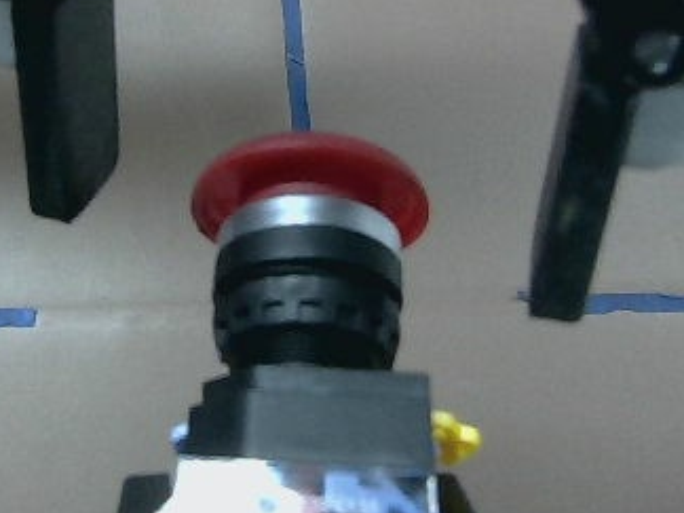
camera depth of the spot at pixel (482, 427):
48 centimeters.
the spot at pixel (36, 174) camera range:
16 centimeters.
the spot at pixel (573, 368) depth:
50 centimeters.
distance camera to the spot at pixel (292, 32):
53 centimeters.
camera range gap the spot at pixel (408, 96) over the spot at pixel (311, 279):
37 centimeters.
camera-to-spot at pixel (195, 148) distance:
50 centimeters.
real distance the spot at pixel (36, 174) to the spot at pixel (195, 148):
35 centimeters.
